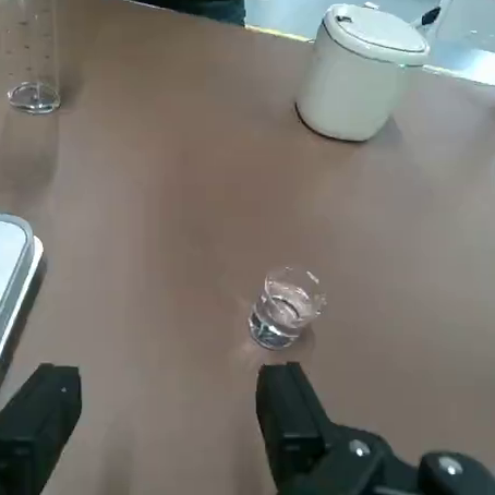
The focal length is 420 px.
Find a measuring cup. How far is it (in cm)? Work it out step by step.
Location: (288, 309)
Opposite edges: (259, 297), (312, 321)
Apparent size = sqrt((312 - 259)^2 + (321 - 297)^2) = 58 px
True size: about 4.8 cm
Distance = focal length * true size / apparent size = 420 * 4.8 / 58 = 34.8 cm
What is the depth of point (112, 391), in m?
0.307
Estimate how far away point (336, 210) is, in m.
0.494
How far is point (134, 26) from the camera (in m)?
0.699
